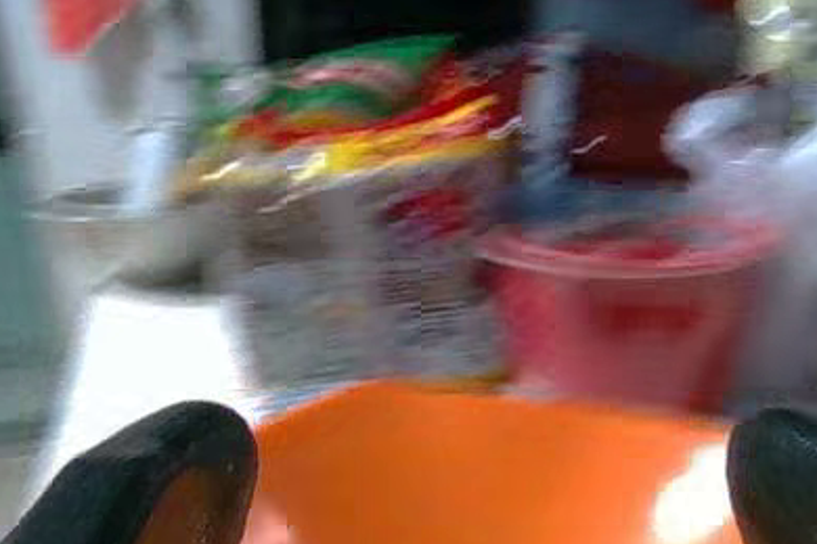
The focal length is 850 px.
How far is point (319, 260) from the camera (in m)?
0.429
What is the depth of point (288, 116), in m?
0.475
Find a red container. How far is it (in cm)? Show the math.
Pixel: (591, 306)
Edges: (496, 290), (746, 318)
Apparent size = sqrt((746 - 496)^2 + (318 - 290)^2) = 252 px
Real size ≈ 11.5 cm
Distance from the camera = focal length * real size / apparent size = 850 * 11.5 / 252 = 38.8 cm
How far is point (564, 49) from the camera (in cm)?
46.9
